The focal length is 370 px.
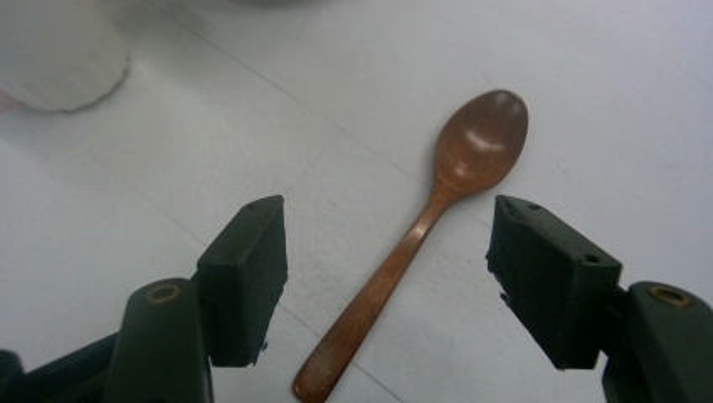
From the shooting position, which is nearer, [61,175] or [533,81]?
[61,175]

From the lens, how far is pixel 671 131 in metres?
0.220

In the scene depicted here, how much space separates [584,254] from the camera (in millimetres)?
69

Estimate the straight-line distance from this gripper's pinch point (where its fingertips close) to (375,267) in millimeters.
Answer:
71

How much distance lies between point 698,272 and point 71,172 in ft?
1.081

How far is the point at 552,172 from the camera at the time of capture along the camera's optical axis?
20.5cm

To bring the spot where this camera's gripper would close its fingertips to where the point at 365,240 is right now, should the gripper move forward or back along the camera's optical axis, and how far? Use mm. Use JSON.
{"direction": "forward", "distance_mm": 70}

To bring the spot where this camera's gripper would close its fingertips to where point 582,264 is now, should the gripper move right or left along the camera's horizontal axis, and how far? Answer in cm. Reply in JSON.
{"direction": "right", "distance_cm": 3.2}

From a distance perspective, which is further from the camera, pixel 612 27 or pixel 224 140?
pixel 612 27

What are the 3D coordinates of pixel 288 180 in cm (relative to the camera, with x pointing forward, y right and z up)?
(19.1, -3.5, 1.1)

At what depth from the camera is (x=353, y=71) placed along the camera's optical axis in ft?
0.715

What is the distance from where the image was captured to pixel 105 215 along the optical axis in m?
0.177

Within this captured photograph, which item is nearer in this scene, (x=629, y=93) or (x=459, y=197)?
(x=459, y=197)

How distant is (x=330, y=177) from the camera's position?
0.193 meters

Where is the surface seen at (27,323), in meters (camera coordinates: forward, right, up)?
(0.158, -0.143, -0.053)

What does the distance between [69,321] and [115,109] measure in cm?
10.9

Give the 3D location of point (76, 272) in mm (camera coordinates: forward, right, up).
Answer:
(167, -129, -33)

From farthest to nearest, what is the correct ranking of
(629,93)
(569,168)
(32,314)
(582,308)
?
(629,93) → (569,168) → (32,314) → (582,308)

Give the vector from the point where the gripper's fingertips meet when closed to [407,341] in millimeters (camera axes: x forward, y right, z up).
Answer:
(55, 15, -58)

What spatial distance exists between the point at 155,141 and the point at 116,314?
8.8 centimetres

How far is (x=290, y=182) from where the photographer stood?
190 millimetres

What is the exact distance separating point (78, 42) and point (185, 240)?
0.104 metres

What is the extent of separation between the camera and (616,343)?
6.5cm

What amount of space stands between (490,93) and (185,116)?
16.7 centimetres

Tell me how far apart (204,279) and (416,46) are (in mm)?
206

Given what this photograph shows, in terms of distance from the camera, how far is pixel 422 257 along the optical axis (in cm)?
18.2

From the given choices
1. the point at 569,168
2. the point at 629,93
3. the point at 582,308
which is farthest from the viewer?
the point at 629,93
